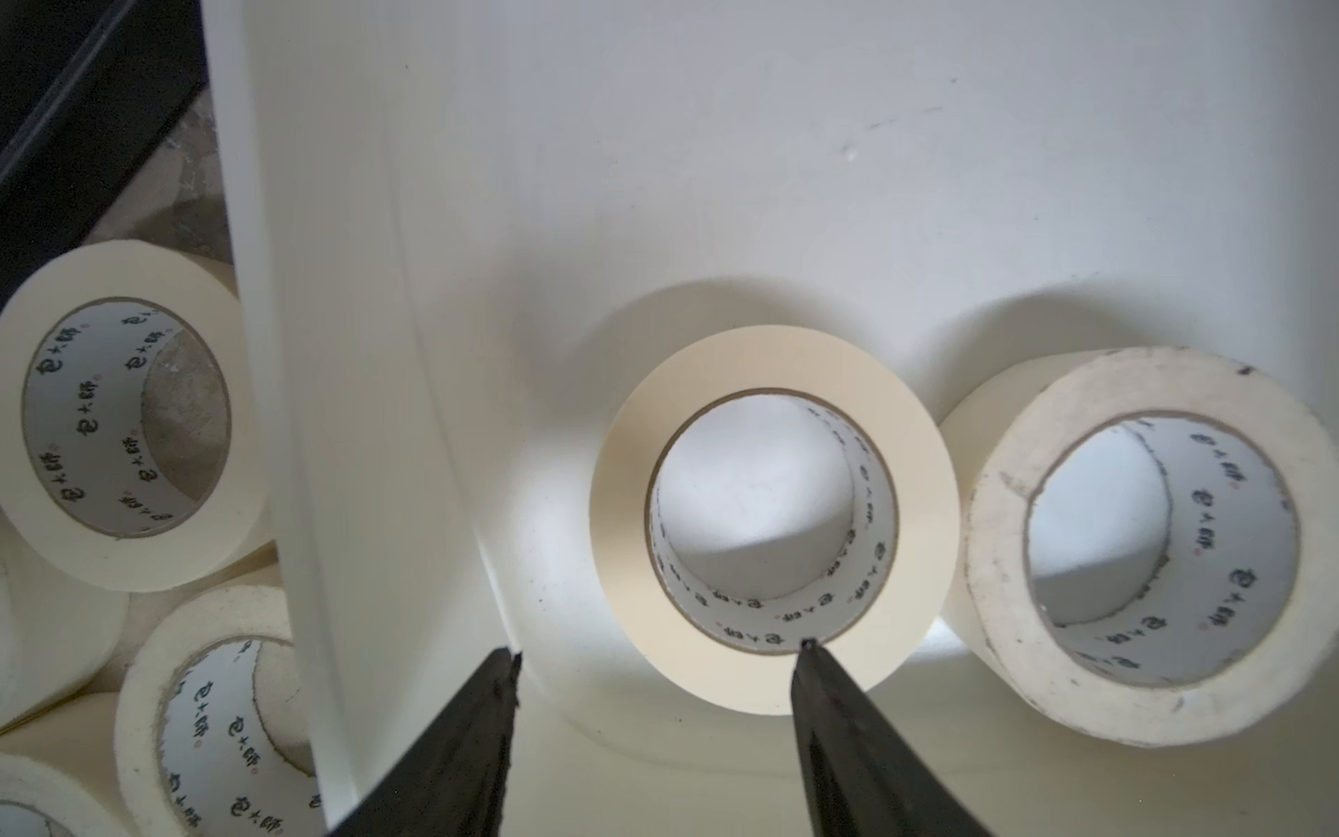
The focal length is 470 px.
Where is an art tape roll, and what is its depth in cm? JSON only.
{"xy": [718, 640], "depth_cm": 15.2}
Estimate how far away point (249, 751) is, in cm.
19.5
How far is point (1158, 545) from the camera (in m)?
0.177
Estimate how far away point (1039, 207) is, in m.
0.175
